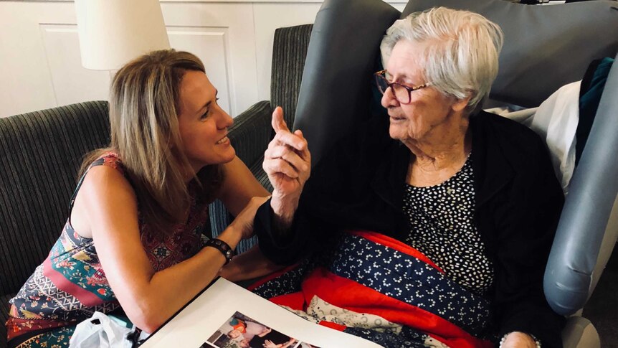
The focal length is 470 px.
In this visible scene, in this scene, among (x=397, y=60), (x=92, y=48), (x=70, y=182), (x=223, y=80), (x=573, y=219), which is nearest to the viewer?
(x=573, y=219)

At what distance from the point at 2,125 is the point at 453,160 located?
1.23 metres

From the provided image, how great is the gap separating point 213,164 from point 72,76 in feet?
6.19

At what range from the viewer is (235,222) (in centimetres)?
108

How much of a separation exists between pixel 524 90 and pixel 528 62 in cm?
7

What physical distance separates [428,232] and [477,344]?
26cm

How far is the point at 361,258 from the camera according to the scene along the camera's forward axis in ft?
3.52

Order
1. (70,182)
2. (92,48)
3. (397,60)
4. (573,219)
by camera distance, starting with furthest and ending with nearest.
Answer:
(92,48) > (70,182) > (397,60) > (573,219)

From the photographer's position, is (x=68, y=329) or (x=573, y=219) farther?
(x=68, y=329)

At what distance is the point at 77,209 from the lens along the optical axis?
1008 mm

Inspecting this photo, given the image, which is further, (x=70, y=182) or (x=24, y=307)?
(x=70, y=182)

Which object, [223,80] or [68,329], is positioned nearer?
[68,329]

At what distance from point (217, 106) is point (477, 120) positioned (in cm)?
61

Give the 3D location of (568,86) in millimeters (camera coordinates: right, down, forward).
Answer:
(589, -199, 1059)

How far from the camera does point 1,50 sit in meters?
2.60

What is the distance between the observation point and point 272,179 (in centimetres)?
94

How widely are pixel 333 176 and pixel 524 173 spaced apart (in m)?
0.42

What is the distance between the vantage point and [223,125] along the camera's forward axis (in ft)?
3.39

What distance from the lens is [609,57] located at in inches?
43.6

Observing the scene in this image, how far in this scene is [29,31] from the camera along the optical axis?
8.24 ft

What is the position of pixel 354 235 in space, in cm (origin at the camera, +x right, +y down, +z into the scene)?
(11, 15, 111)

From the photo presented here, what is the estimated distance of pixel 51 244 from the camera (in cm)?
144

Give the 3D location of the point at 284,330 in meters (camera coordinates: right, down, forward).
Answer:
(-0.04, 0.28, 0.83)
